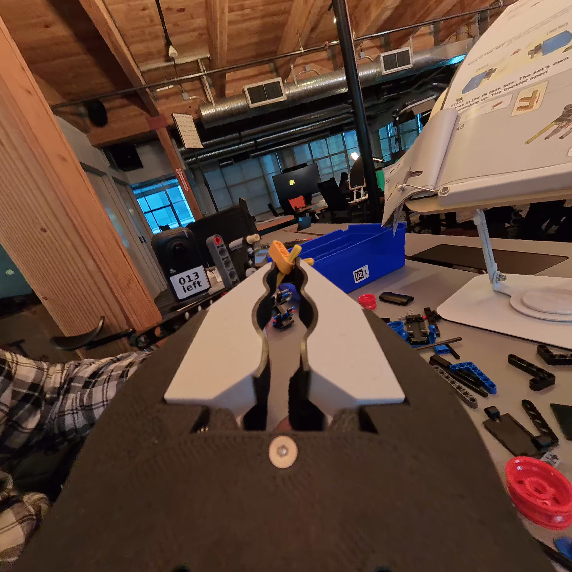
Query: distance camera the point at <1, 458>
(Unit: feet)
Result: 1.0
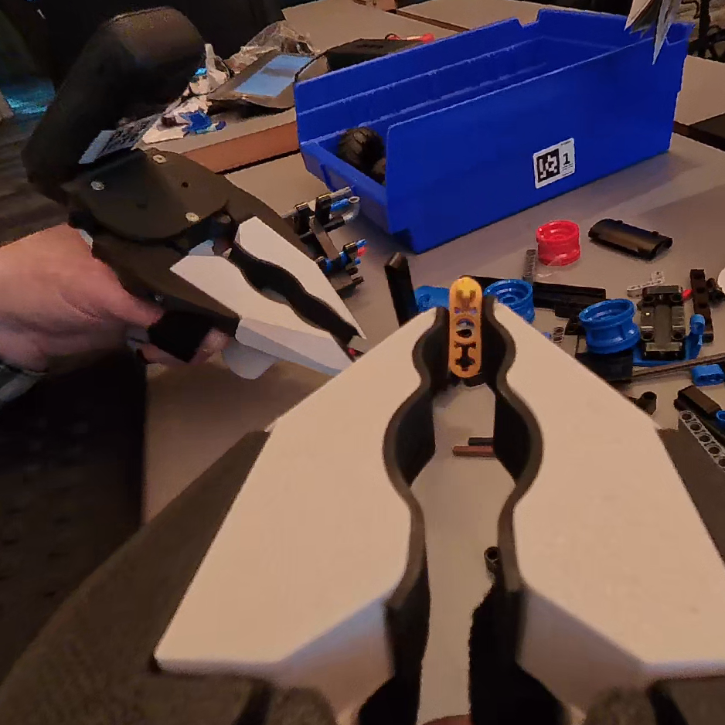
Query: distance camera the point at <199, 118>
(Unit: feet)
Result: 2.6
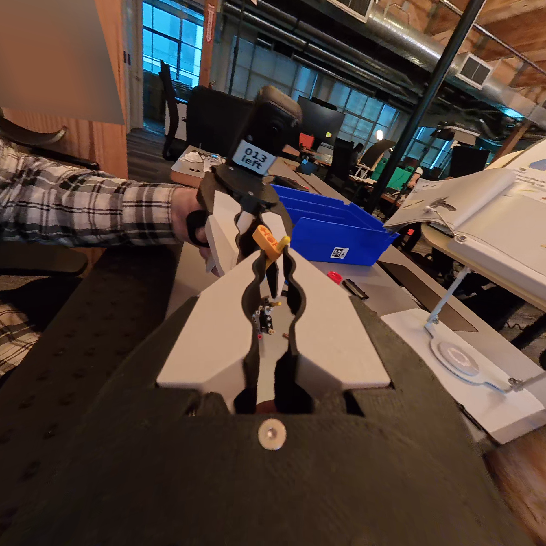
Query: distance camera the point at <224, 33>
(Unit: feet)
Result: 16.4
